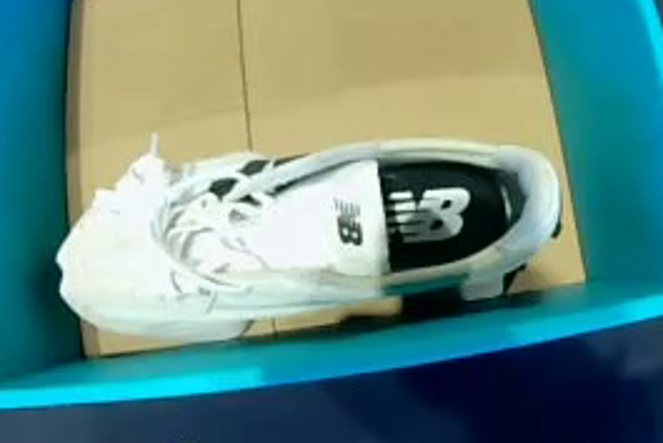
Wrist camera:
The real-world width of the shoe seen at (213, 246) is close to 2.8 in.
